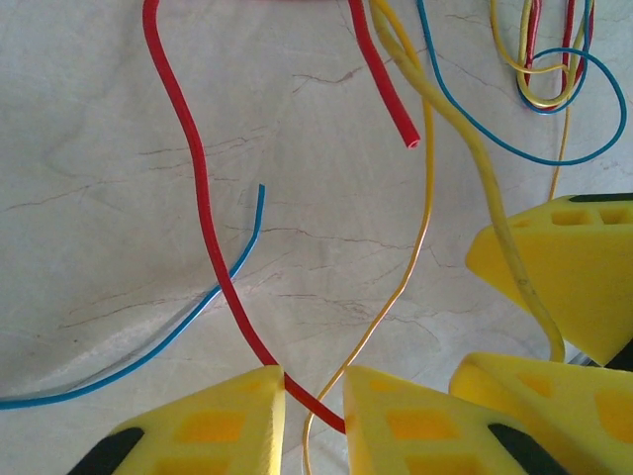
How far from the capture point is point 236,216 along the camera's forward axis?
0.121m

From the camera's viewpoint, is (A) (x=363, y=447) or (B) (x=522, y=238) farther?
(B) (x=522, y=238)

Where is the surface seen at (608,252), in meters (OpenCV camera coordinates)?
(0.087, 0.004, 0.112)

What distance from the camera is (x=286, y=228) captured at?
0.133 meters

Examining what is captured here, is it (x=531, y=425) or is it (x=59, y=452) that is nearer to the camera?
(x=531, y=425)

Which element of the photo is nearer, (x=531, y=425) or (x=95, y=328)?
(x=531, y=425)

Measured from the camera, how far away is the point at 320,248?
14.4 cm

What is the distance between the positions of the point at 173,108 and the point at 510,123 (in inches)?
6.93

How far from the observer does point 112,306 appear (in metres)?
0.105

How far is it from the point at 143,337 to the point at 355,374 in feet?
0.212

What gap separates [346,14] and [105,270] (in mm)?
110

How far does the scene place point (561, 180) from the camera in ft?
0.837

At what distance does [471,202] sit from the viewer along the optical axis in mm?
197

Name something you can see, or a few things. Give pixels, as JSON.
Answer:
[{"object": "red cable", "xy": [204, 198]}, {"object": "thin yellow wire", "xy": [417, 245]}, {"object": "blue wire", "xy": [178, 332]}]

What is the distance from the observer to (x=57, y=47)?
0.086 m

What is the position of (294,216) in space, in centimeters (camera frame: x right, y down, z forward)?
(-0.6, -0.8, 13.4)

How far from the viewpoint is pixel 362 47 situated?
13.2 centimetres

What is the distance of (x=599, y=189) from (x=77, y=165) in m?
0.352
